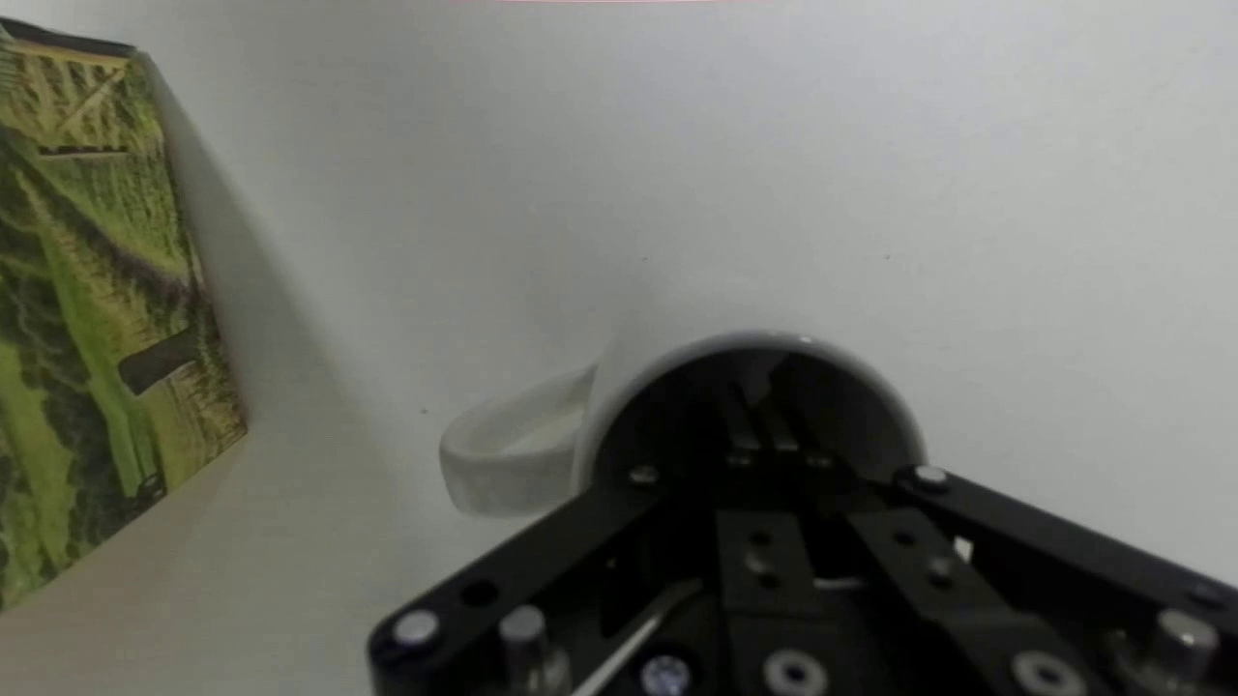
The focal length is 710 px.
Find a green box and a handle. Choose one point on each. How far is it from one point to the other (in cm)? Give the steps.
Green box: at (118, 392), depth ≈ 19.0 cm
Handle: at (509, 441), depth ≈ 25.2 cm
Offset across the image ≈ 9.7 cm
Depth offset = 25.2 − 19.0 = 6.2 cm
Straight-line distance = √(offset across the image² + depth offset²) = √(9.7² + 6.2²) = 11.5 cm
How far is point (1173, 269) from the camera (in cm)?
22.9
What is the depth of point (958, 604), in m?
0.09
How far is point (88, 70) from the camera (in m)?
0.19
